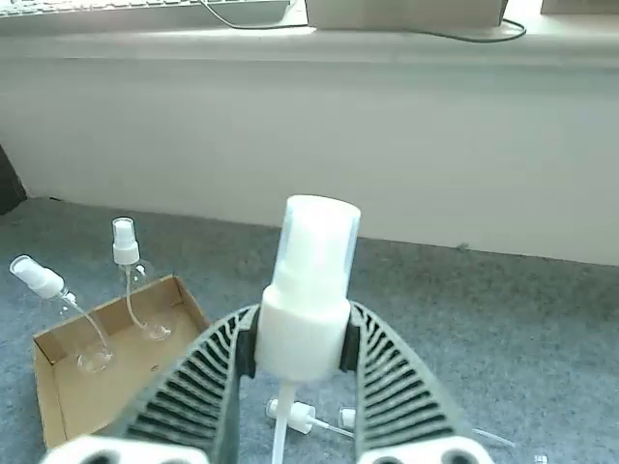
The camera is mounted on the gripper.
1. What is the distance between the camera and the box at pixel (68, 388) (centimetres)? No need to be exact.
44cm
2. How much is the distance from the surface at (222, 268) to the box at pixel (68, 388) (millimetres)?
211mm
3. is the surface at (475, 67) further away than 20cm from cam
Yes
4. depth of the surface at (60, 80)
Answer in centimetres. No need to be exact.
58cm
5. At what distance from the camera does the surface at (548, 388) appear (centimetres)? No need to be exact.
40cm
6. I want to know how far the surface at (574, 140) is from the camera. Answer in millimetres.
442mm
